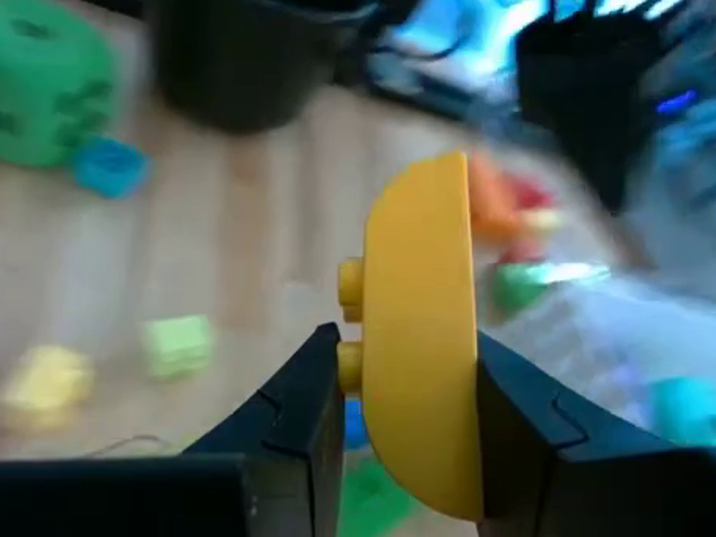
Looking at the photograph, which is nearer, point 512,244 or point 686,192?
point 512,244

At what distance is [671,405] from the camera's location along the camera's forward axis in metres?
0.352

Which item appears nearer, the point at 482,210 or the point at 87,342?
the point at 87,342

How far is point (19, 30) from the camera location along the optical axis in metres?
0.304

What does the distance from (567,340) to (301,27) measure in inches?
11.03

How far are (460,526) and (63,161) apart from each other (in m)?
0.354

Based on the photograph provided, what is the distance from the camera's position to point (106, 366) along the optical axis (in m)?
0.288

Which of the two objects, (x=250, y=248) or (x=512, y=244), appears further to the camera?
(x=512, y=244)

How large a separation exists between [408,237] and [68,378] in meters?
0.227

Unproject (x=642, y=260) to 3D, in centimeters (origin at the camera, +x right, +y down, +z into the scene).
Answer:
(35.4, -1.0, 63.5)

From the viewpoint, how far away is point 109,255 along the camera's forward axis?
12.97 inches

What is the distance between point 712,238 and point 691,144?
3.042 ft

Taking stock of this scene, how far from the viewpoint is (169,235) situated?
0.359m

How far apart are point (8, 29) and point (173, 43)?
0.110m

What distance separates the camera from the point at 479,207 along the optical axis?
19.86 inches

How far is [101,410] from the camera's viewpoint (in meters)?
0.274

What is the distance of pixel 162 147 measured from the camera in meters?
0.406

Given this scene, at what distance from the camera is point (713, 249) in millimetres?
2983

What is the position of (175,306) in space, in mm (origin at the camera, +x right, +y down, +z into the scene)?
(-117, 24, 328)

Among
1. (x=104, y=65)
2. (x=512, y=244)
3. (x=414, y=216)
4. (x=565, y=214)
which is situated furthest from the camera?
(x=565, y=214)

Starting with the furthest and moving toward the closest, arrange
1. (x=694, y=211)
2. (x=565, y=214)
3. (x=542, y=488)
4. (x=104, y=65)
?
(x=694, y=211) > (x=565, y=214) > (x=104, y=65) > (x=542, y=488)

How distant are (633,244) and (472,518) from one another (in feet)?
2.167

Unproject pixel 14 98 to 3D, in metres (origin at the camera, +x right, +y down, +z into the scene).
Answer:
(-0.202, -0.100, 0.298)
